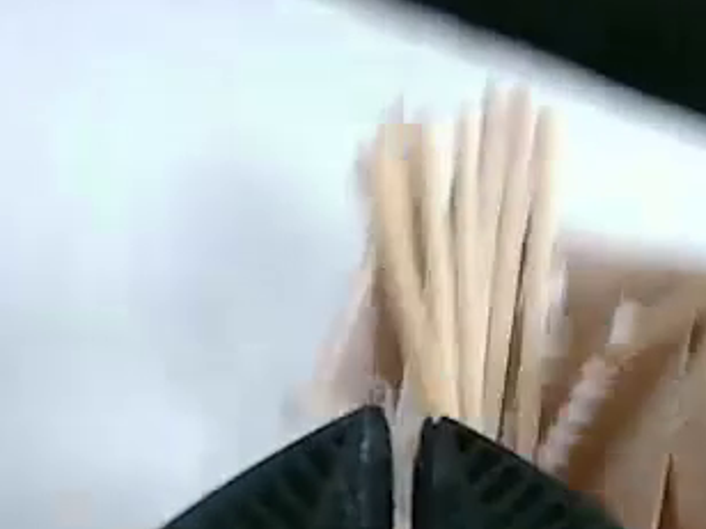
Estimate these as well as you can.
how far is point (289, 367) from point (601, 214) in real life
In centimeters, please. Digits only. 14
Measure how far point (28, 106) and point (496, 516) are from each other. In centimeters, please. Digits only. 36
Is point (69, 99) out past 20 centimetres from the camera? Reply YES or NO. YES
Tell me the distance from the camera to point (289, 367). In centimeters, please. Digits only. 37
If you measured straight from point (99, 257) to point (69, 99) with a ruler, what would you get? In centimeters, please. Digits only. 8
Which is closer to the camera if you compare point (99, 257) and point (496, 516)? point (496, 516)
What is the depth value of point (221, 85)? In centimeters, please. Digits only. 43
If I'm looking through this camera, how far away is point (28, 106)? In centimeters, please. Digits only. 42
